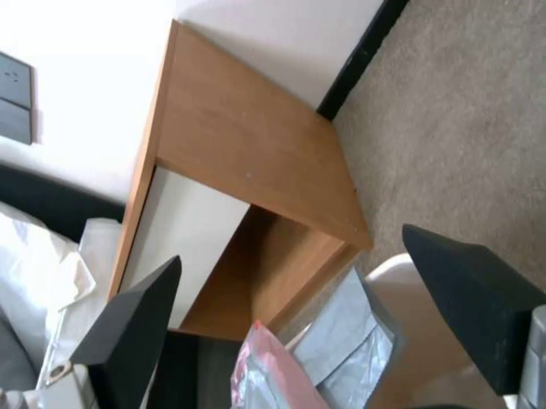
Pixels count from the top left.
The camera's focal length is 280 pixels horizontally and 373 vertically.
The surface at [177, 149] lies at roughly 0.38 m from the camera.
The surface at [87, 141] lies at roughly 0.69 m from the camera.
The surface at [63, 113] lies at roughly 0.64 m from the camera.
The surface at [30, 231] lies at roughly 0.67 m from the camera.
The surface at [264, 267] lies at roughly 0.76 m from the camera.
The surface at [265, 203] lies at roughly 0.44 m from the camera.
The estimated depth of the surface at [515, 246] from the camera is 0.37 m.
